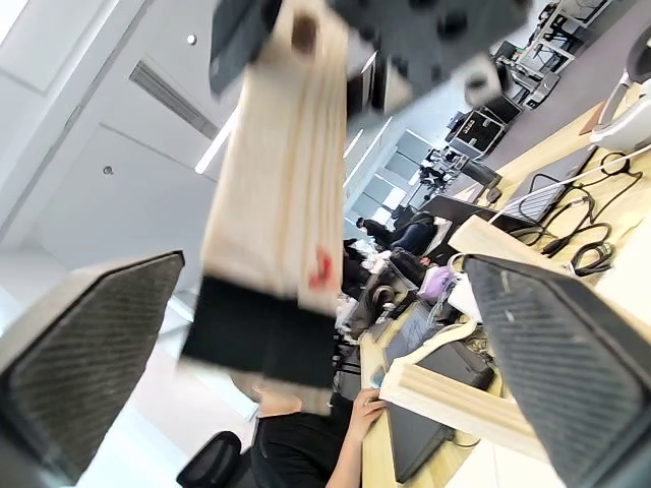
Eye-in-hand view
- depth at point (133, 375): 71 mm
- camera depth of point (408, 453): 598 mm
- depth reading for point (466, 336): 696 mm
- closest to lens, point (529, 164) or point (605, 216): point (605, 216)
